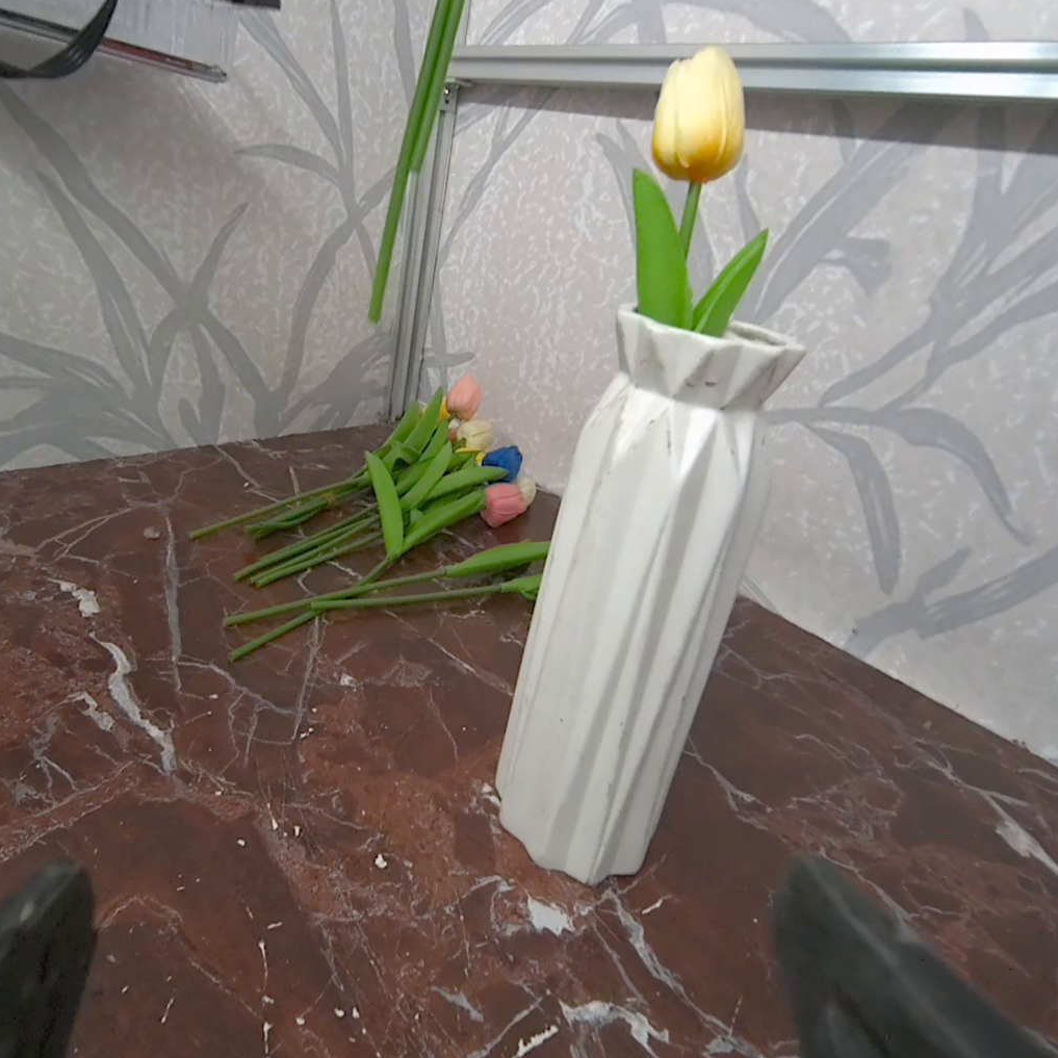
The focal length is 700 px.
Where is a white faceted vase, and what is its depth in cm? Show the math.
Location: (629, 616)
Edges: (568, 873), (707, 335)
Apparent size = √((707 − 568)² + (873 − 335)²) = 556 px
Actual size ≈ 23.9 cm
Distance = focal length × actual size ÷ apparent size = 700 × 23.9 ÷ 556 = 30.1 cm
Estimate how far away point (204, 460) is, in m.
0.697
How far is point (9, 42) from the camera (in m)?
0.578
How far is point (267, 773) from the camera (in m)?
0.363
